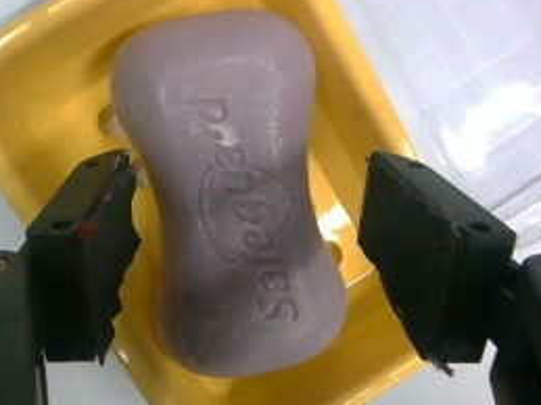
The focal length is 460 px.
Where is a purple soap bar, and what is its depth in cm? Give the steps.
Pixel: (214, 72)
Edges: (200, 15), (270, 369)
Span in pixels = sqrt((270 - 200)^2 + (369 - 15)^2) = 361 px
Actual span: about 8.6 cm
Depth = focal length * actual span / span in pixels = 460 * 8.6 / 361 = 11.0 cm
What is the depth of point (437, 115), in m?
0.15
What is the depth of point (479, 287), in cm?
7.0
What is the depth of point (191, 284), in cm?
10.9
